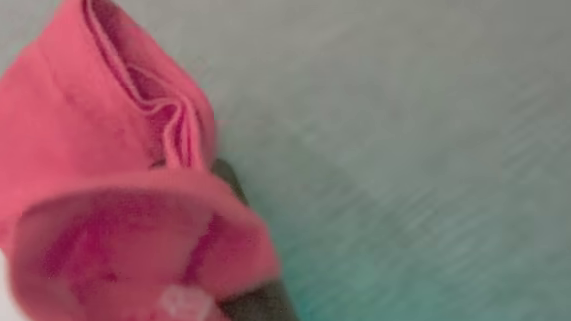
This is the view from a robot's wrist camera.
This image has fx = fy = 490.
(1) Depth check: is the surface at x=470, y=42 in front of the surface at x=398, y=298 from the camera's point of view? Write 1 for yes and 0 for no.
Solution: 0
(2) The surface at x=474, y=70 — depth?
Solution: 14.7 centimetres
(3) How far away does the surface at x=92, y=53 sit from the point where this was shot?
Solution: 11.4 centimetres
